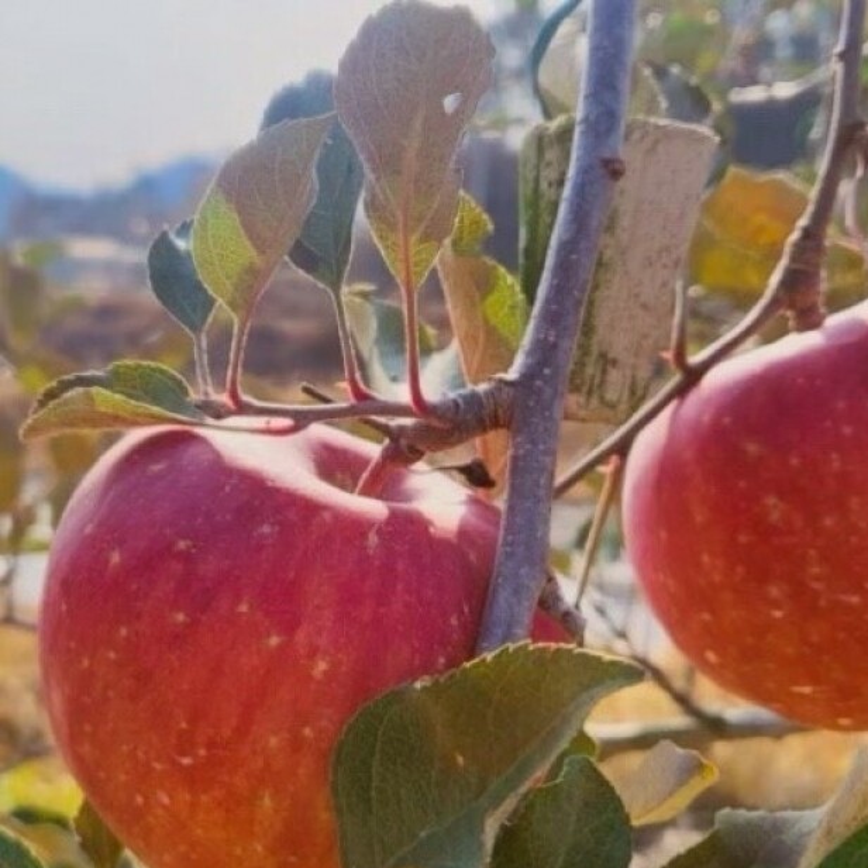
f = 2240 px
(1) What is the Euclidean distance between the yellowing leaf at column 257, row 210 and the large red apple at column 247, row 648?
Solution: Approximately 7 cm
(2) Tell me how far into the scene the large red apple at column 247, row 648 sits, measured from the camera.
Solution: Approximately 34 cm
